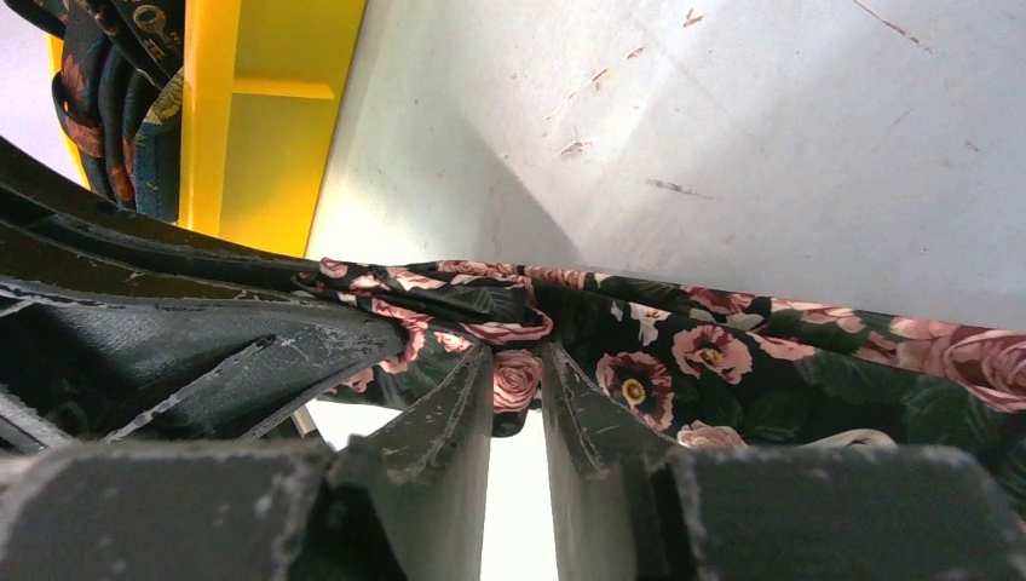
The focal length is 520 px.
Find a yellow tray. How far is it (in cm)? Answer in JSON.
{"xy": [269, 47], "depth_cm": 17.7}
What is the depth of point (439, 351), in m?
0.148
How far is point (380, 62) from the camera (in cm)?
19.7
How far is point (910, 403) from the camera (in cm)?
9.3
